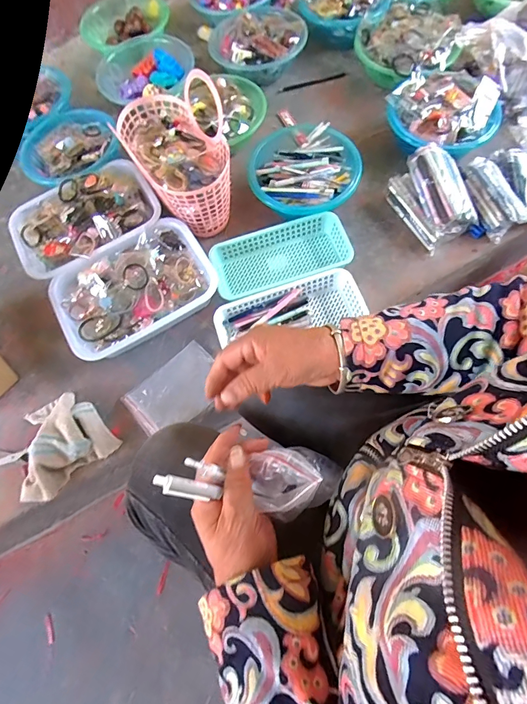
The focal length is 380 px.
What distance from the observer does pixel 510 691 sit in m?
0.109

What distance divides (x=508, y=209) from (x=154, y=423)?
2.540ft

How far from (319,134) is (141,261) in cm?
45.8

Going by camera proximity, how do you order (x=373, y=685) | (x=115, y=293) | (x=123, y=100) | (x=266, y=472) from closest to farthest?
(x=373, y=685) → (x=266, y=472) → (x=115, y=293) → (x=123, y=100)

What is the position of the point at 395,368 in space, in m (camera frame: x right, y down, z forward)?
(0.115, 0.014, 0.331)

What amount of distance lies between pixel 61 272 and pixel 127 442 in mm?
343

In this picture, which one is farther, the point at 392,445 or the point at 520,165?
the point at 520,165

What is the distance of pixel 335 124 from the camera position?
100.3 centimetres

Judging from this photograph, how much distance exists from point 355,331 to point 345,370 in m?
0.035

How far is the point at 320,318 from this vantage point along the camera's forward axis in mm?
728

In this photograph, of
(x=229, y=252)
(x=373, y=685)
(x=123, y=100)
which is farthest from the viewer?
(x=123, y=100)

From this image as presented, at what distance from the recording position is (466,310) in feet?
1.064

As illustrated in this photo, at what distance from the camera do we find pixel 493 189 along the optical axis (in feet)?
2.454

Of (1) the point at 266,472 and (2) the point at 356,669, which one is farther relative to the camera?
(1) the point at 266,472

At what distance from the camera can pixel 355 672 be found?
200 mm

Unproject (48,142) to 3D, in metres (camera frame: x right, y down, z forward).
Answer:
(-0.489, -0.475, 0.867)

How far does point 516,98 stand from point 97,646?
143.2 centimetres

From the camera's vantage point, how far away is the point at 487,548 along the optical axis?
0.136 m

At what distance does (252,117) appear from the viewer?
0.875 m

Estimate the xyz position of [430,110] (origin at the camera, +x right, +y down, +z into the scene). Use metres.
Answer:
(0.348, -0.504, 0.797)

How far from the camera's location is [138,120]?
0.772m

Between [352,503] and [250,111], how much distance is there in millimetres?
900

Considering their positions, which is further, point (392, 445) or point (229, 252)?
point (229, 252)
